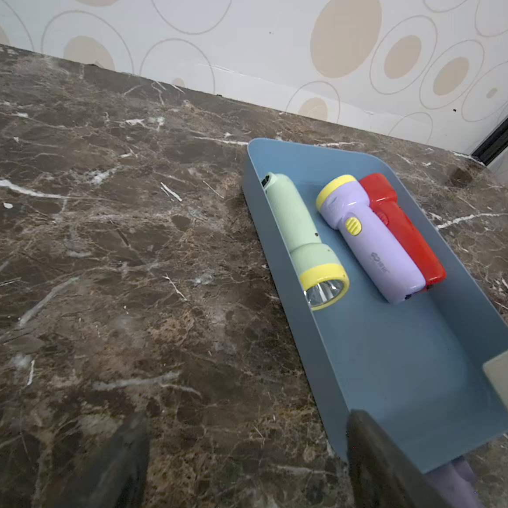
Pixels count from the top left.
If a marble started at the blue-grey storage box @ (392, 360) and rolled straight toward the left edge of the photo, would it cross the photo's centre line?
yes
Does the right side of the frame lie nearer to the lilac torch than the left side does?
yes
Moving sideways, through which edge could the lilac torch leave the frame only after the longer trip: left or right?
left
